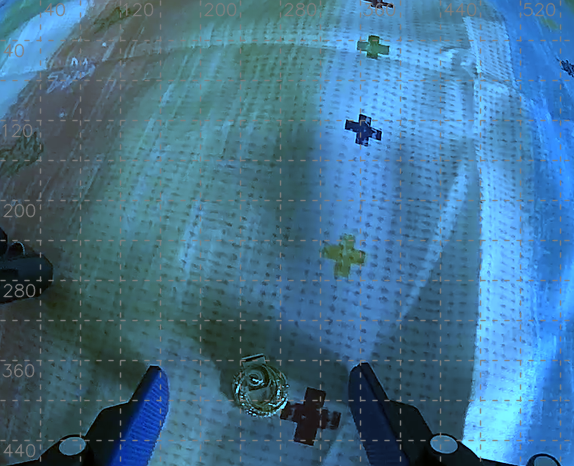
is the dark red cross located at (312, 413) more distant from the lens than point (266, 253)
Nope.
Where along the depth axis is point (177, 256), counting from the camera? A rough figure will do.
Approximately 14 cm.
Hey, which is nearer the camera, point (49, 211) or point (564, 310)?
Point (564, 310).
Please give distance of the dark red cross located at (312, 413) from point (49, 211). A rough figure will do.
Approximately 15 cm.
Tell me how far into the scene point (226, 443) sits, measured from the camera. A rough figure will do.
Approximately 11 cm.
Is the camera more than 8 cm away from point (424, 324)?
Yep.
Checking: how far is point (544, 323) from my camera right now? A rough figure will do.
Approximately 12 cm.
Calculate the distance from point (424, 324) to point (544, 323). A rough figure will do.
Approximately 6 cm.
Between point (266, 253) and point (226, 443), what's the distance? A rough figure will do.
Approximately 7 cm.
